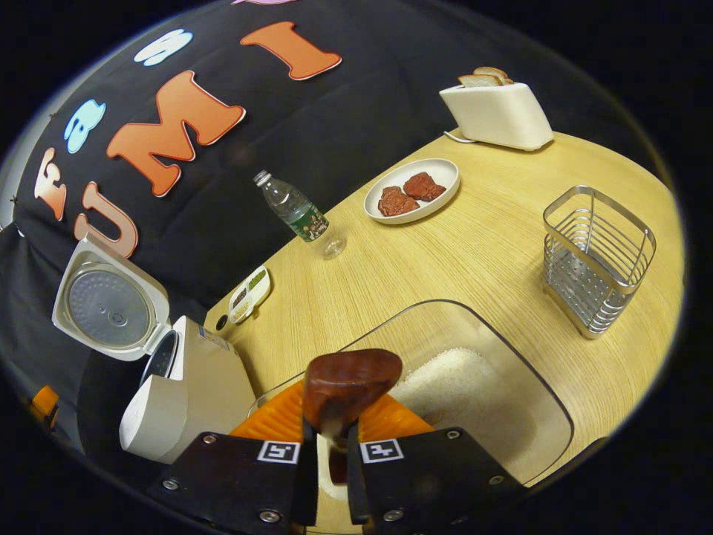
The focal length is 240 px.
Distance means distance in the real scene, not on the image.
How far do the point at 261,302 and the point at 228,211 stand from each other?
30.5 cm

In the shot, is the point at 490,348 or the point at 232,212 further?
the point at 232,212

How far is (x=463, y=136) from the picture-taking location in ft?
1.592

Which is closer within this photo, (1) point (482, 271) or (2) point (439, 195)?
(1) point (482, 271)

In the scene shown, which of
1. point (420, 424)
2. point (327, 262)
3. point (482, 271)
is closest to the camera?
point (420, 424)

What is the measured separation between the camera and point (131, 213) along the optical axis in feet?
1.459

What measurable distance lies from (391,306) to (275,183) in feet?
0.931

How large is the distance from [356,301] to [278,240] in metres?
0.428

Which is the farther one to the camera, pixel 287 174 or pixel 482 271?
pixel 287 174

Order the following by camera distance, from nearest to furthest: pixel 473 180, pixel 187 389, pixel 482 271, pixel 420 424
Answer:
pixel 420 424
pixel 187 389
pixel 482 271
pixel 473 180

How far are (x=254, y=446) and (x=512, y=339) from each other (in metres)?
0.222

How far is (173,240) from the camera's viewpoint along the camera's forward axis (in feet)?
1.818

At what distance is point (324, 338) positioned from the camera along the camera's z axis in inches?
12.87

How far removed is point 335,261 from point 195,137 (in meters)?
0.504

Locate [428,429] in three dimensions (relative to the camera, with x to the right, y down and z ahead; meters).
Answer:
(0.035, 0.081, 0.079)

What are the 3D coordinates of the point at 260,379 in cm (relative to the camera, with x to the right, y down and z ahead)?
(-15.8, 21.6, 33.9)

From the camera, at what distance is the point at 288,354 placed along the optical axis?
34.4 cm

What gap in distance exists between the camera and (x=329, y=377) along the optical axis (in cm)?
7.6

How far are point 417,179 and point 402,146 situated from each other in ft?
0.758

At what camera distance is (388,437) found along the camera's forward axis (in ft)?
0.248

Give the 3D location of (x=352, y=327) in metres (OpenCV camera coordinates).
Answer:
(-0.004, 0.091, 0.312)

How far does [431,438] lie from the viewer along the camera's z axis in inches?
2.57

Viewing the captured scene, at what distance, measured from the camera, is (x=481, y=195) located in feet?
1.092
